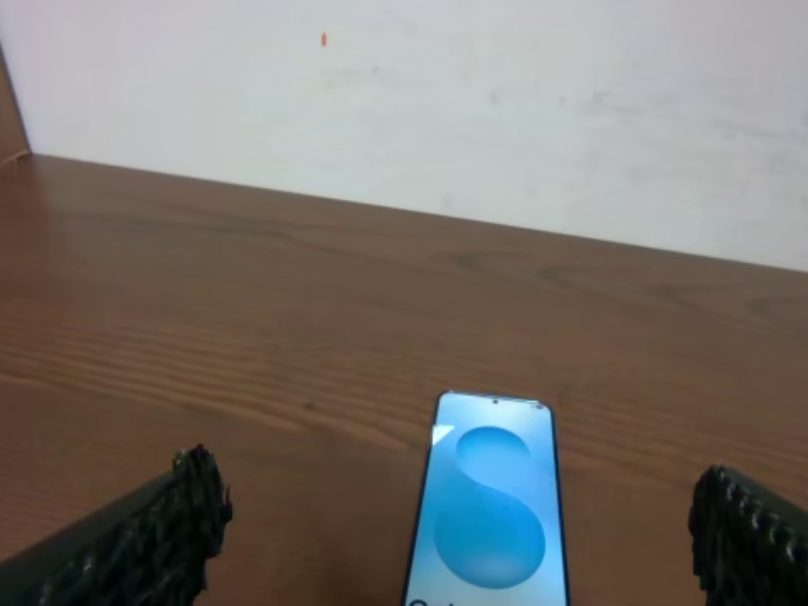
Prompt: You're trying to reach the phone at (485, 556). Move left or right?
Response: Right!

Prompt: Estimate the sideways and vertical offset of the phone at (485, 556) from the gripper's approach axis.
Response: Right: 0.013 metres / down: 0.149 metres.

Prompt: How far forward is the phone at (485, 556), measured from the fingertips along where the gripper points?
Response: Approximately 0.109 metres.

